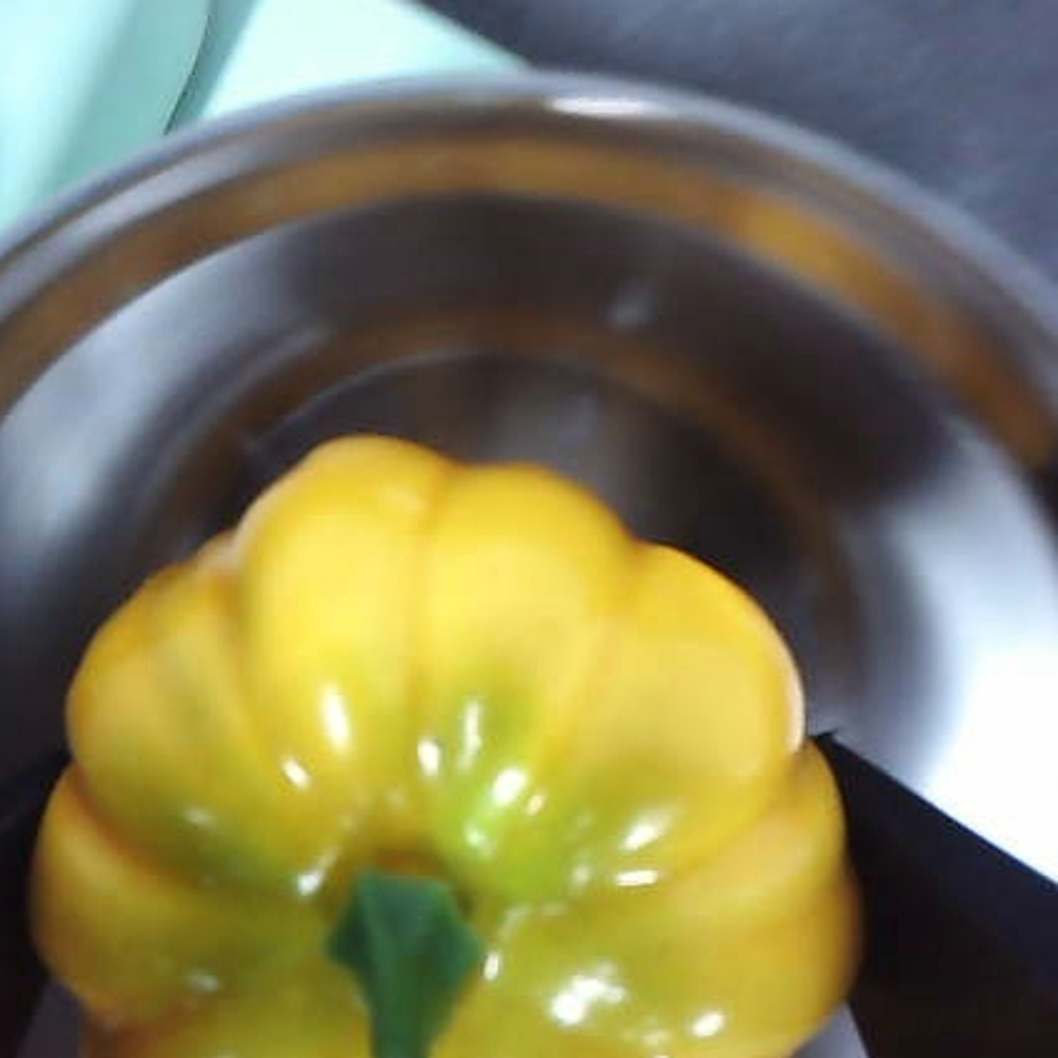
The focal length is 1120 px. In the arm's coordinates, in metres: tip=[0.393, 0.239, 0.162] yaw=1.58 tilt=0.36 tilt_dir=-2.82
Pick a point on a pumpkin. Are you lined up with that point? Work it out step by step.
Pumpkin: at (443, 844)
Going straight down, the gripper lands at: (446, 783)
Gap right in the picture ≈ 0.003 m
Gap up in the picture ≈ 0.003 m
Picture right, in the arm's axes = (cos(yaw), sin(yaw)) = (cos(1.58), sin(1.58)) = (-0.009, 1.000)
Picture up, in the arm's axes = (-sin(yaw), cos(yaw)) = (-1.000, -0.009)
Move = gap right · picture right + gap up · picture up = 0.003 · (-0.009, 1.000) + 0.003 · (-1.000, -0.009) = (-0.003, 0.003) m
New position = tip + move = (0.393, 0.239) + (-0.003, 0.003) = (0.390, 0.242) m
Length of the move = √((-0.003)² + 0.003²) = 0.004 m
Lined up (within 0.02 m)? 0.004 < 0.02, so yes
